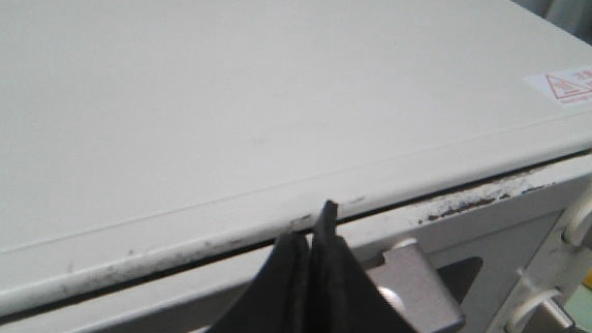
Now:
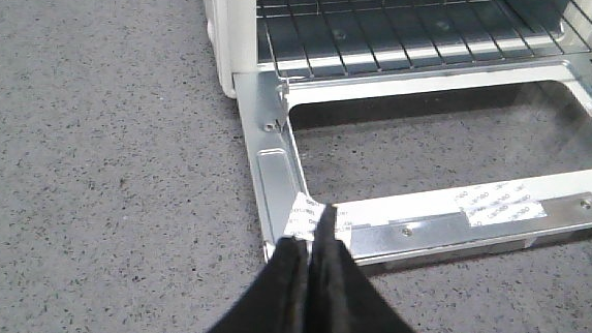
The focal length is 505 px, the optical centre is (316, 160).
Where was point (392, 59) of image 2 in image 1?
out of view
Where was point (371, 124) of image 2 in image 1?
out of view
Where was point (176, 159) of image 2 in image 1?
out of view
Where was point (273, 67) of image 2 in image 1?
out of view
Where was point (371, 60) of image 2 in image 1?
out of view
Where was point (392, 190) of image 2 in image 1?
out of view
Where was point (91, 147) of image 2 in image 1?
out of view
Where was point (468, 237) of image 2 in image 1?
out of view
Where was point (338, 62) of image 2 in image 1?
out of view
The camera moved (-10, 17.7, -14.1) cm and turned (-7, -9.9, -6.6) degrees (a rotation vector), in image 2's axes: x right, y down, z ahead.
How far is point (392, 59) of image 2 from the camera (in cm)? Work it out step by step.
Match in image 1: out of view, so can't triangulate
Estimated depth ≈ 39.2 cm
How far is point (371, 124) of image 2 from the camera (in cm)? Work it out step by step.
Match in image 1: out of view, so can't triangulate
Estimated depth ≈ 40.0 cm
